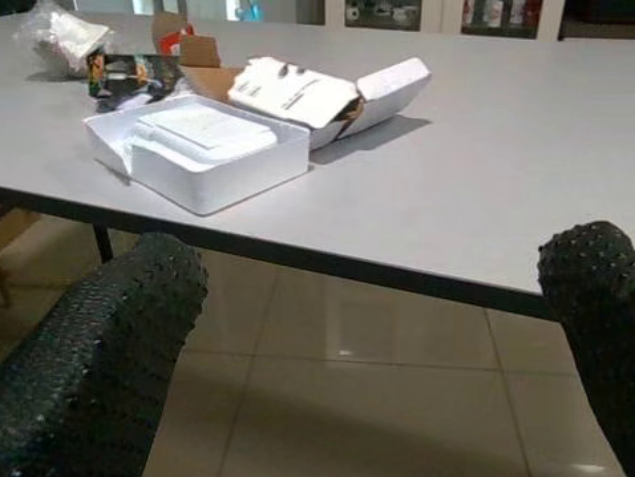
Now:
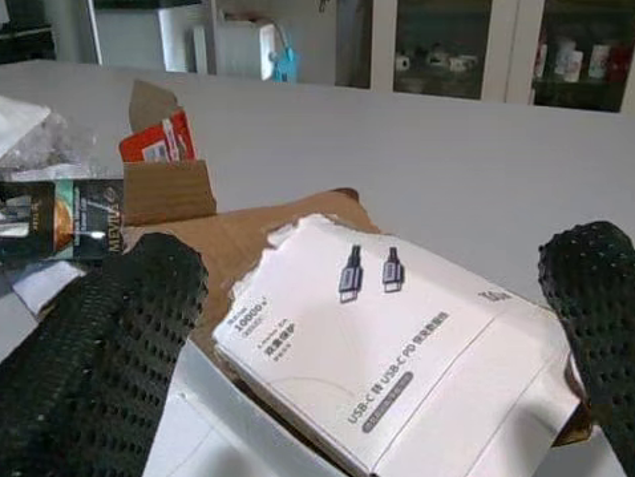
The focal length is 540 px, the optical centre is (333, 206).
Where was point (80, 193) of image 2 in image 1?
[147, 60]
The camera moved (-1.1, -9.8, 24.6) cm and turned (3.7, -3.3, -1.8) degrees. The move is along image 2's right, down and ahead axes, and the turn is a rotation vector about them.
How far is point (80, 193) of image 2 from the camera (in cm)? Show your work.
Match in image 1: (147, 60)
Lens distortion: small
Without the rotation = (147, 60) rotated by (-3.7, 3.3, 1.8) degrees = (188, 94)
Parallax in x = 188 − 80 = 108 px
Pixels from centre = 188 − 333 = -145 px
Depth = (focal length × move right − pixels from centre × move ahead) / parallax = (540 × (-1.1) − (-145) × 24.6) / 108 = (-594 − (-3567)) / 108 = 2973 / 108 = 27.5 cm
